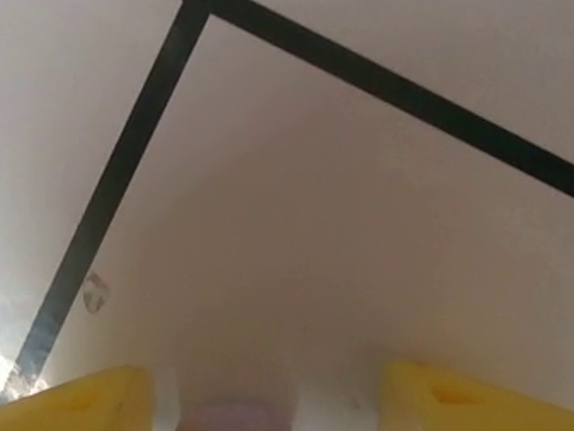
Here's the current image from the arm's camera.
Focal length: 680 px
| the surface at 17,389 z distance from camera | 99 mm |
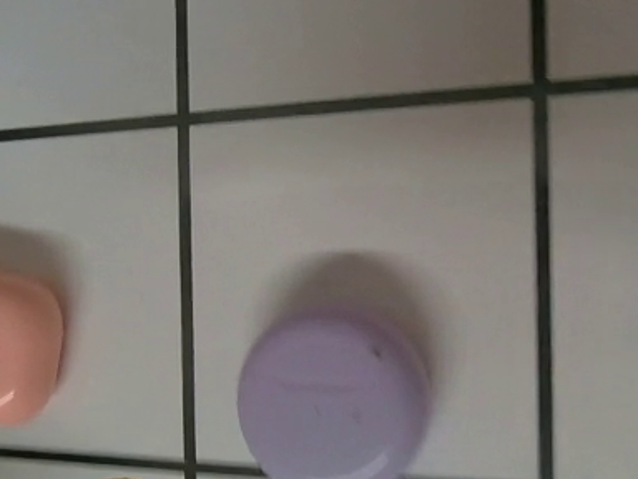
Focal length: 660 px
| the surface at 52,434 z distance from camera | 207 mm |
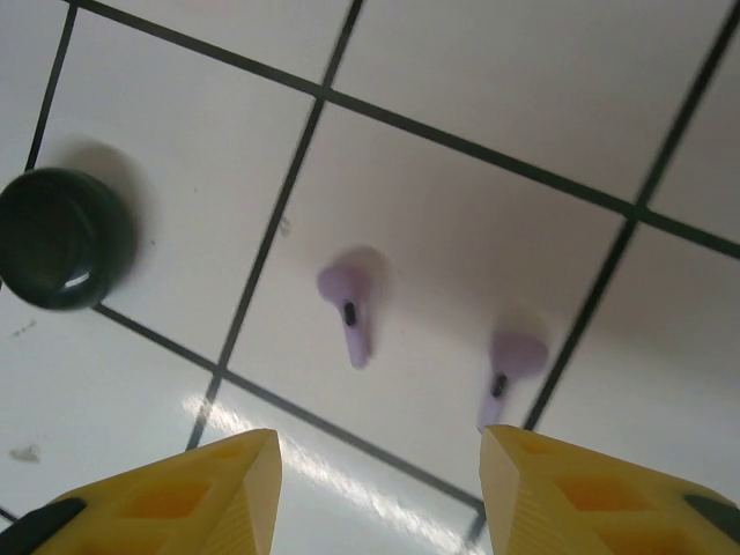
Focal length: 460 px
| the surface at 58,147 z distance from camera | 167 mm |
